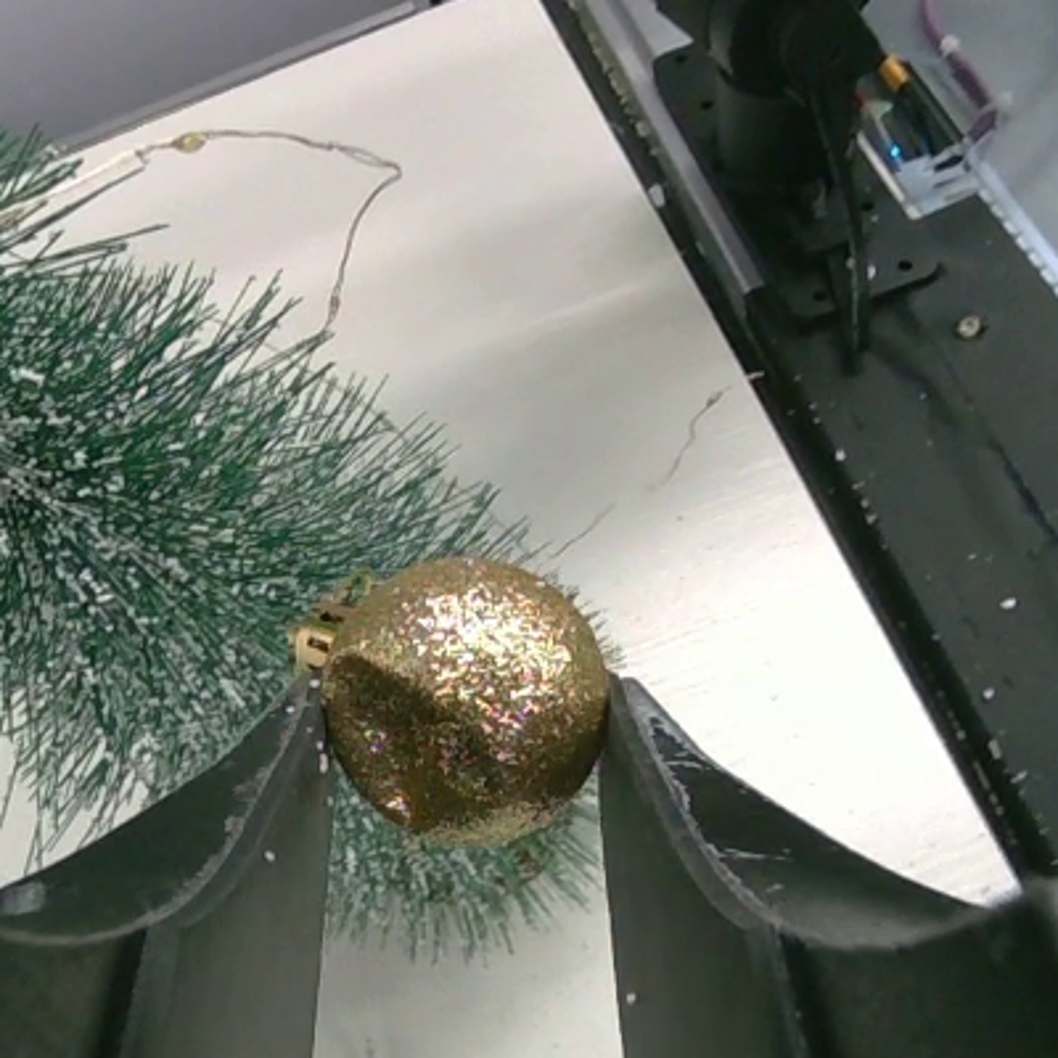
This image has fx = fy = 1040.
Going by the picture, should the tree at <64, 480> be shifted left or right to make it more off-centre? Left
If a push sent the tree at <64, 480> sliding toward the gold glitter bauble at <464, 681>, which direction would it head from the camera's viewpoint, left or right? Right
